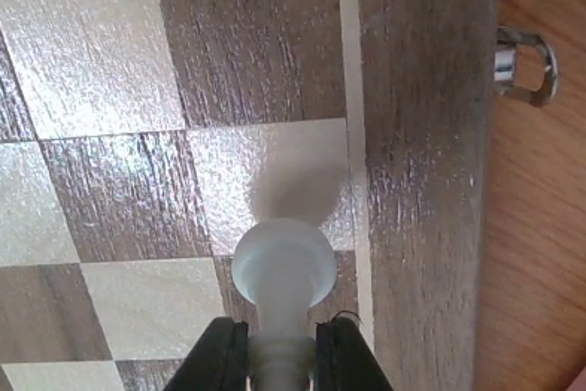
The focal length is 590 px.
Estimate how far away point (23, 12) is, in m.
0.100
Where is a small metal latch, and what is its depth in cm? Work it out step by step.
Position in the image: (510, 39)
Endpoints: (523, 102), (529, 31)
Apparent size = √((529 - 523)² + (102 - 31)²) = 71 px
True size ≈ 1.4 cm
Depth = focal length · true size / apparent size = 590 · 1.4 / 71 = 11.6 cm
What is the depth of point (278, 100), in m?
0.105
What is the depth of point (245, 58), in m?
0.102
